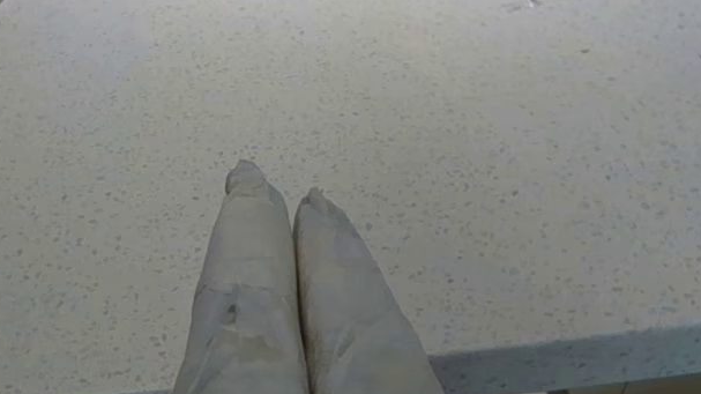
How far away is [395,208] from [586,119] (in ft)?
0.43

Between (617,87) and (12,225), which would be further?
(617,87)

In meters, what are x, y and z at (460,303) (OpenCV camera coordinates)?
(0.050, 0.050, 0.354)

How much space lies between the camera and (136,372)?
0.32 meters

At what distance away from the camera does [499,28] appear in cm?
52.5

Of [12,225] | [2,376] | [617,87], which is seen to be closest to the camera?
[2,376]

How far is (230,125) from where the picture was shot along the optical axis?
45.6 cm

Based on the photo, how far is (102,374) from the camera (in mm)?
315

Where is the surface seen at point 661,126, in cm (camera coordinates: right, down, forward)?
(17.0, -3.7, 44.9)

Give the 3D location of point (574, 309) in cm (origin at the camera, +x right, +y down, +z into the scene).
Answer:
(10.0, 5.2, 35.2)

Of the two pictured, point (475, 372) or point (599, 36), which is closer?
point (475, 372)

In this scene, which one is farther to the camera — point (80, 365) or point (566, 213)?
point (566, 213)

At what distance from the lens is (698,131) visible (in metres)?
0.45

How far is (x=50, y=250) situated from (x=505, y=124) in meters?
0.27

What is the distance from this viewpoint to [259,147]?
44.0cm

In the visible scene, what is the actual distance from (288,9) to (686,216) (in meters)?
0.30

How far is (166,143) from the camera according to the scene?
0.45 m

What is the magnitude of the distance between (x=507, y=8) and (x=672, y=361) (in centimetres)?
27.7

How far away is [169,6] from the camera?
0.57 metres

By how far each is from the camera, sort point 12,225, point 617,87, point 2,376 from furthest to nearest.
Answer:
1. point 617,87
2. point 12,225
3. point 2,376

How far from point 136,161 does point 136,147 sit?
0.01m

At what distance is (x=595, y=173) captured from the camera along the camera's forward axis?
1.382 feet
